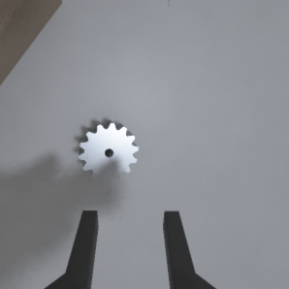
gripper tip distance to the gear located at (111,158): 6.9 cm
